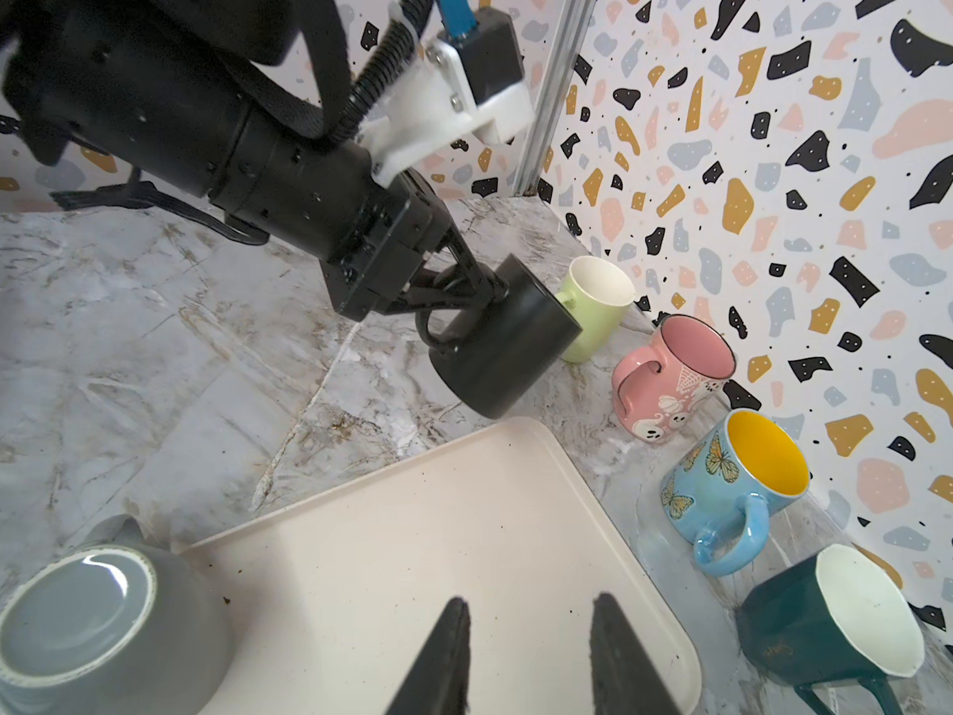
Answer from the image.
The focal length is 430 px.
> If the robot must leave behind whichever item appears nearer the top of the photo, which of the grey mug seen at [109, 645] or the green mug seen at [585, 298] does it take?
the grey mug
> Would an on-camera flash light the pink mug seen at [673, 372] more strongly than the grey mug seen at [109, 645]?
no
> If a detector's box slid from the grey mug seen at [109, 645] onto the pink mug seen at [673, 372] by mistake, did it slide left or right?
right
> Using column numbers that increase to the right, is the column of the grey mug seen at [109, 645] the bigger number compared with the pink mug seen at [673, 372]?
no
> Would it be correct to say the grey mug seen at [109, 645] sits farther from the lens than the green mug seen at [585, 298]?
no
